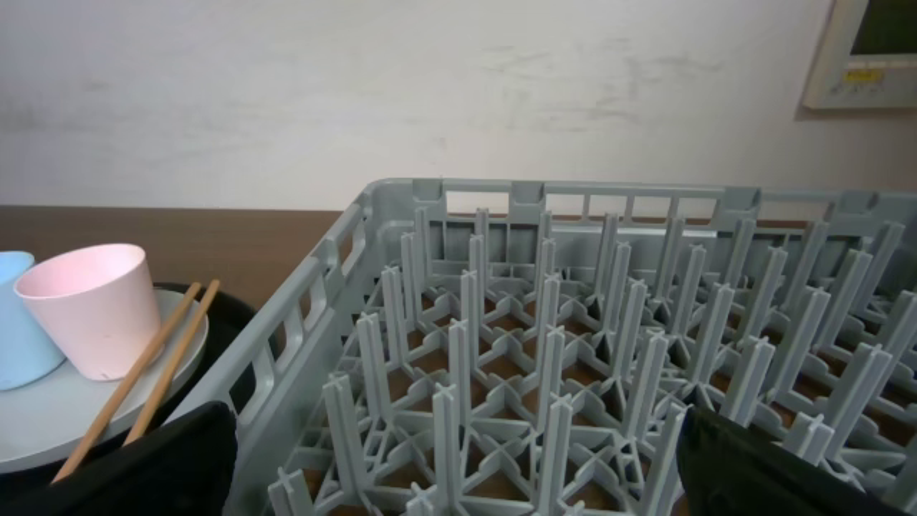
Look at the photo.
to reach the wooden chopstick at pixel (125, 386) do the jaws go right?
no

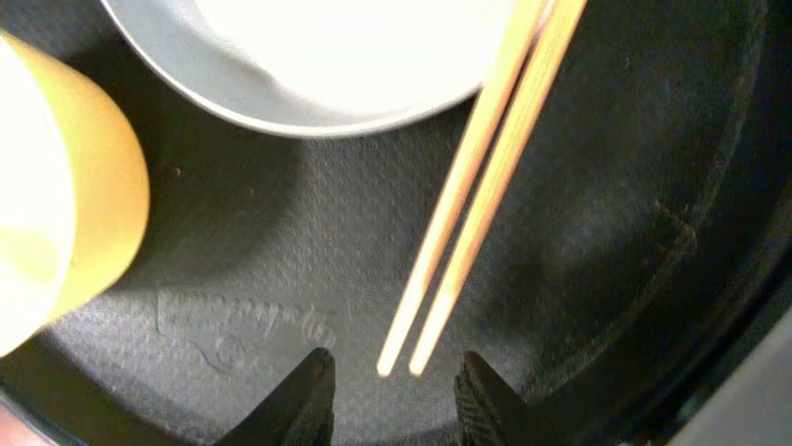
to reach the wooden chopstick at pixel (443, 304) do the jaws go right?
yes

